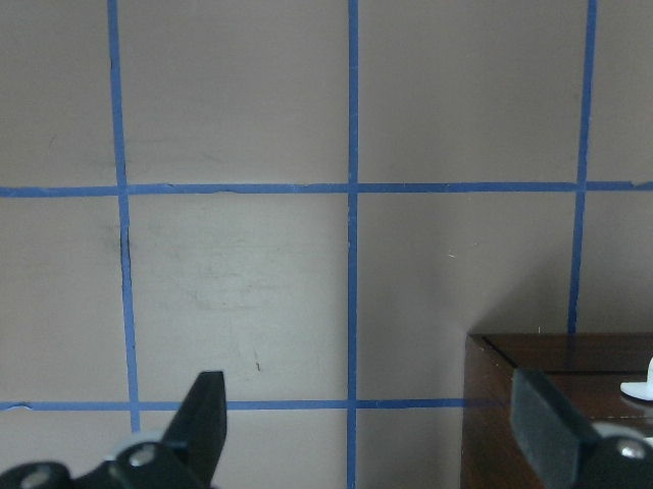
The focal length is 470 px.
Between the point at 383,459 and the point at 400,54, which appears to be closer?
the point at 400,54

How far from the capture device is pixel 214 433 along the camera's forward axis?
134mm

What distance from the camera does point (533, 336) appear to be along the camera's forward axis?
505mm

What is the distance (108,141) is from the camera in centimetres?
48.6

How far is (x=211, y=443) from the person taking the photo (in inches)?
5.15

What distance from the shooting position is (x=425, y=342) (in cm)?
51.3

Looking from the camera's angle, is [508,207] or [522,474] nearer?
[522,474]

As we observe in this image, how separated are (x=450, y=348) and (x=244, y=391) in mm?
230

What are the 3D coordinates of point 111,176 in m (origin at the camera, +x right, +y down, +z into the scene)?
(-0.228, -0.069, 0.490)

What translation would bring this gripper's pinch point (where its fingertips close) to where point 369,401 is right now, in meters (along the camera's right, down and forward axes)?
(0.031, 0.116, 0.359)

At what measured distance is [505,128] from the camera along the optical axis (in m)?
0.490

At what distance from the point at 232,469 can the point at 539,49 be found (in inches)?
21.95

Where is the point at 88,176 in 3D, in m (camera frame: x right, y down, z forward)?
(-0.252, -0.069, 0.490)

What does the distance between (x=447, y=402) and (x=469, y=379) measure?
0.043 metres

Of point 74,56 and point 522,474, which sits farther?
point 74,56

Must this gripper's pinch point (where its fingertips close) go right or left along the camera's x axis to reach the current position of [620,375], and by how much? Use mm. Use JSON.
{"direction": "right", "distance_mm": 243}

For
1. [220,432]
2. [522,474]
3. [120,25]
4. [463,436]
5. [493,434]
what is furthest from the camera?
[463,436]

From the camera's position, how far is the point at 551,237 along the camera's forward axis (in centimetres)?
50.2

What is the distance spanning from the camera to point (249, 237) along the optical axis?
499 millimetres

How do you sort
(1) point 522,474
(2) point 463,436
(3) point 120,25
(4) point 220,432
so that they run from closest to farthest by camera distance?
(4) point 220,432 < (1) point 522,474 < (3) point 120,25 < (2) point 463,436

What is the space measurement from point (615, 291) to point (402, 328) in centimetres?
23.4

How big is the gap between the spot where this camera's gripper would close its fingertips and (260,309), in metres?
0.358

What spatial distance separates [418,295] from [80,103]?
0.405 meters

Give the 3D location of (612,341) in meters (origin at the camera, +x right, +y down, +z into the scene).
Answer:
(0.294, 0.103, 0.492)

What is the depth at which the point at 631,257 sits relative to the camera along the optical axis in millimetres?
506

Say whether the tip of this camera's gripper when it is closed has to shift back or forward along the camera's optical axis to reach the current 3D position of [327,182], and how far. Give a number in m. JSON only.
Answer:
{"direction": "forward", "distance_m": 0.333}

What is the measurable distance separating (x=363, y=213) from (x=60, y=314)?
34.2 centimetres
